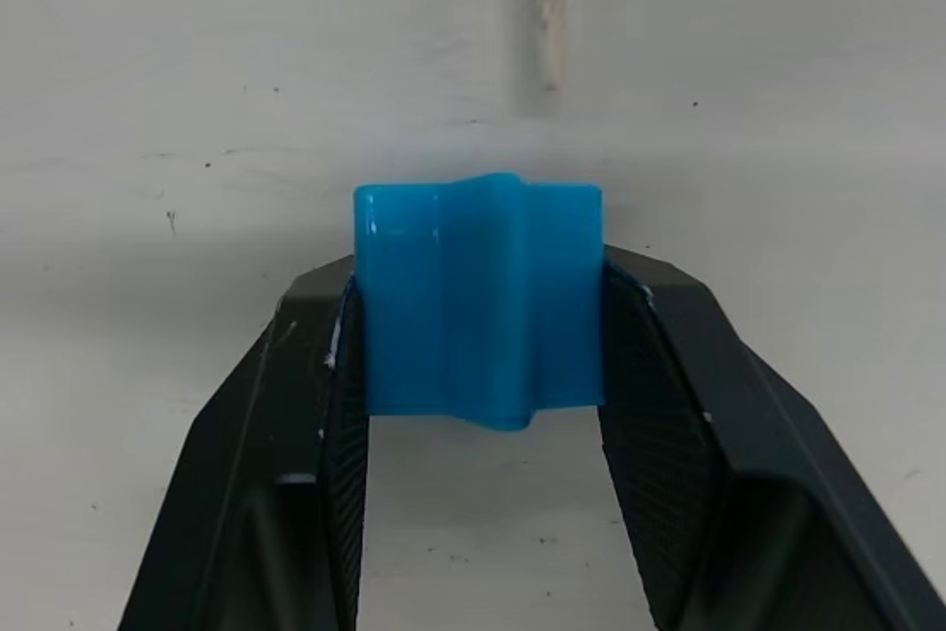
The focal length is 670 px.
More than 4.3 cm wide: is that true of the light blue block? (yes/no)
No.
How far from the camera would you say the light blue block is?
8.1 cm.
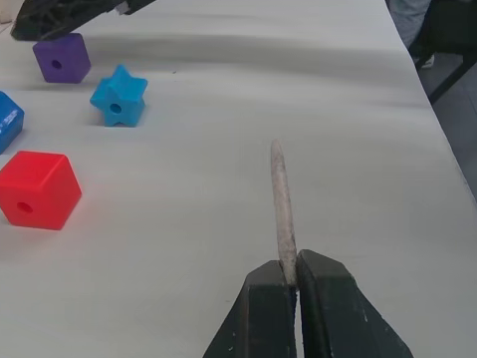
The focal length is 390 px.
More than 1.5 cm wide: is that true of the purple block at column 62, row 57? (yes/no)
Yes.
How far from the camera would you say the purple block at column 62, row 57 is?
29.4 cm.
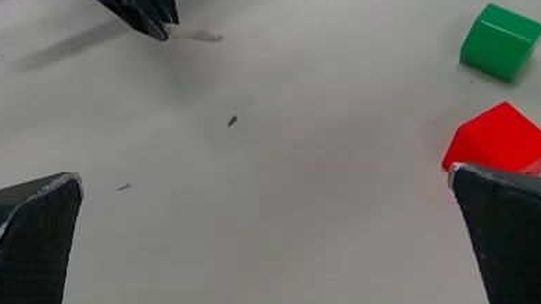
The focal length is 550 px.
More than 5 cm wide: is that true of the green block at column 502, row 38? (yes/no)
No.
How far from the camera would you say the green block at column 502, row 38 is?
26.4 cm.
